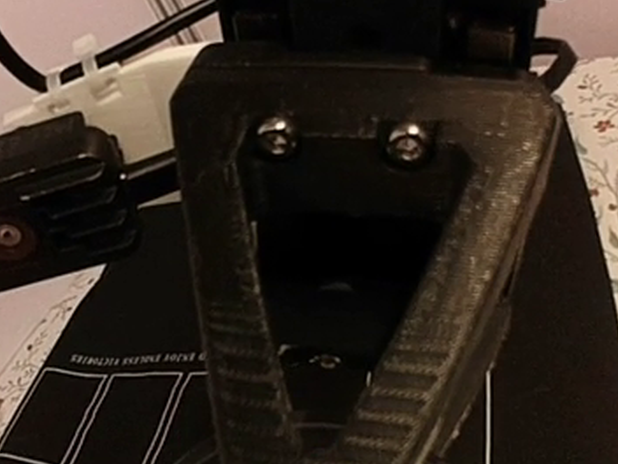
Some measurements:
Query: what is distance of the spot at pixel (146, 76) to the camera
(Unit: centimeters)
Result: 14cm
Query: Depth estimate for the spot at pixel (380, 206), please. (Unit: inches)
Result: 4in
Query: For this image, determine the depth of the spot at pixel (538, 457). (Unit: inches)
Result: 11in
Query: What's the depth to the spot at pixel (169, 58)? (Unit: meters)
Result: 0.14m
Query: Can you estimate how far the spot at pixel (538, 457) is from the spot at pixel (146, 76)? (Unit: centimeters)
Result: 26cm
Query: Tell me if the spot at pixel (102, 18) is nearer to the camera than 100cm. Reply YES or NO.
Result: YES
